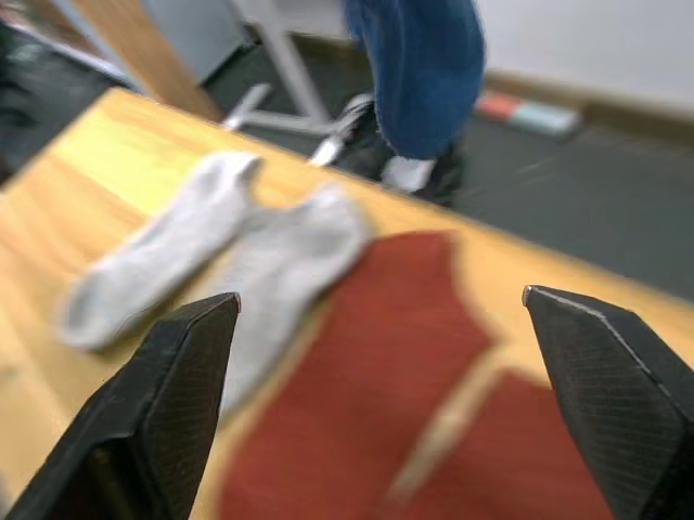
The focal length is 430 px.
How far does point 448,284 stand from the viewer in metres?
0.250

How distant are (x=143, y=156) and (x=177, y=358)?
0.413 meters

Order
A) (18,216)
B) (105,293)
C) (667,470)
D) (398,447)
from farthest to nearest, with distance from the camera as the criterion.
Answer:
1. (18,216)
2. (105,293)
3. (398,447)
4. (667,470)

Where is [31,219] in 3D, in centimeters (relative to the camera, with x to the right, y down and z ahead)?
(-32.8, -4.0, 43.4)

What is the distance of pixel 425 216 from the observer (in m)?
0.280

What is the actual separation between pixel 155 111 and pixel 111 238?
0.167 metres

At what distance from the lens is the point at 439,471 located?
0.203m

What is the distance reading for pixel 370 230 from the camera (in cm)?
28.7

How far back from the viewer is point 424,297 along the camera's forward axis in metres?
0.251

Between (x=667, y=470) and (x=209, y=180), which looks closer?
(x=667, y=470)

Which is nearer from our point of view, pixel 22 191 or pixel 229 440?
pixel 229 440

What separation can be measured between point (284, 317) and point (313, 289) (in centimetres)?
2.6

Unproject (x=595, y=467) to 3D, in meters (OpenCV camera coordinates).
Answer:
(0.046, 0.039, 0.076)

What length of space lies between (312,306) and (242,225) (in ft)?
0.317

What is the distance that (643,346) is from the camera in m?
0.068

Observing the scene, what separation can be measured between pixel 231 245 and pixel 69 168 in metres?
0.269

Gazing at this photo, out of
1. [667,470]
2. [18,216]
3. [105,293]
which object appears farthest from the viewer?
[18,216]

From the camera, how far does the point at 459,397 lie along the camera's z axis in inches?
8.60

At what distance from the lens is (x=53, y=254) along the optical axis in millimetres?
394

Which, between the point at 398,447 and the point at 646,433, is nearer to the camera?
the point at 646,433

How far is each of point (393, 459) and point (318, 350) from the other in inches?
2.97

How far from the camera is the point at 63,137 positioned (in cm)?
50.2

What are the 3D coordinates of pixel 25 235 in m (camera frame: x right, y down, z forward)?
(-0.327, -0.022, 0.423)
